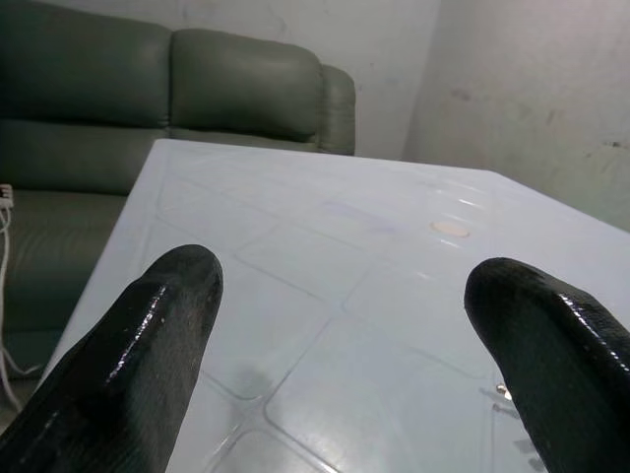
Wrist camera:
> please estimate depth for the surface at (282,307)
In millimeters, please. Leave out the unit.
285
> Range to the surface at (612,18)? In millimeters, please. Leave out the unit.
1002
> Depth reading at the surface at (288,407)? In millimeters, please. Leave out the unit.
202
> Which is the closer of the two, the surface at (246,320) or the surface at (530,341)?
surface at (530,341)
